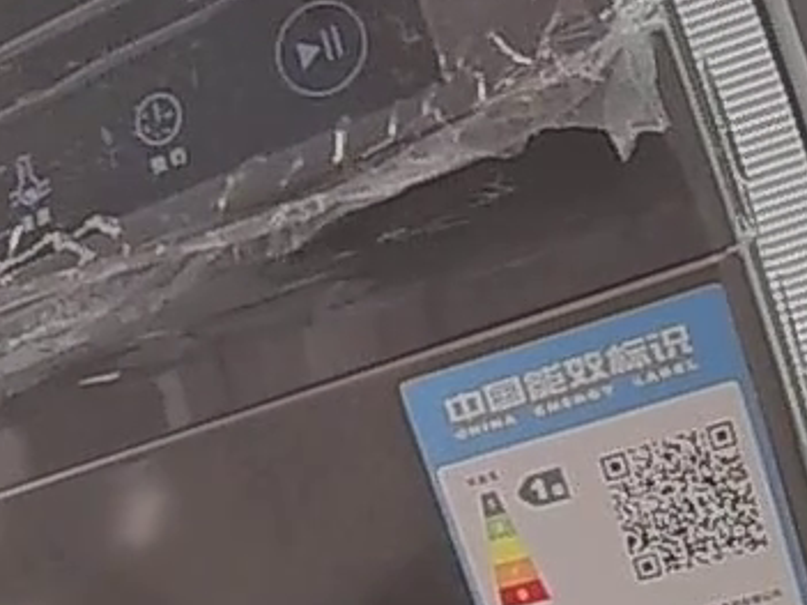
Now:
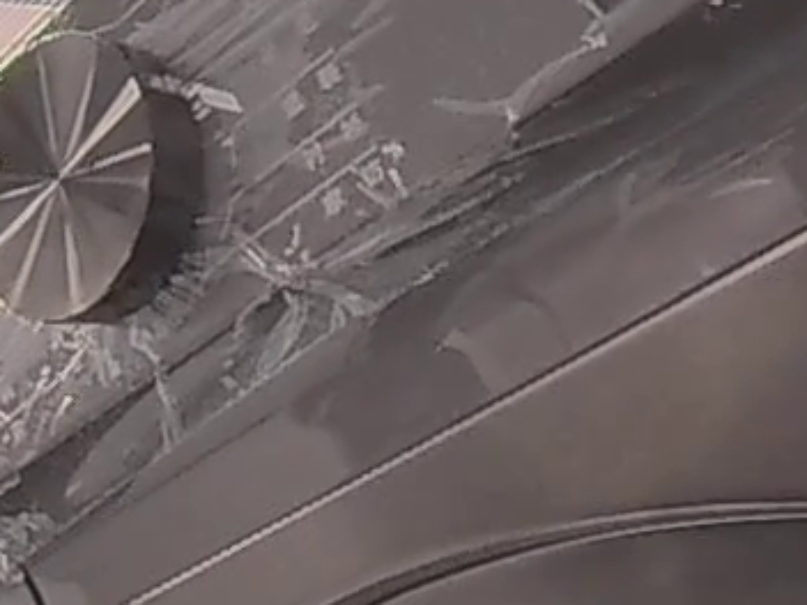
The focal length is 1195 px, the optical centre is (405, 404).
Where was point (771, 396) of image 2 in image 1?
out of view
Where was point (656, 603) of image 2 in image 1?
out of view
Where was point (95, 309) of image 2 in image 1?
out of view
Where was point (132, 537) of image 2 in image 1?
out of view
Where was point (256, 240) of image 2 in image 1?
out of view
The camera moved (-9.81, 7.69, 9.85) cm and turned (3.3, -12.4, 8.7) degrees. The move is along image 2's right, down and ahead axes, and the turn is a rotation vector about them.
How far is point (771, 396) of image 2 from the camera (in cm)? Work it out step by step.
Same point in image 1: out of view, so can't triangulate
Depth: about 19.5 cm
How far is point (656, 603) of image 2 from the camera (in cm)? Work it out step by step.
Same point in image 1: out of view, so can't triangulate
Depth: about 22.0 cm
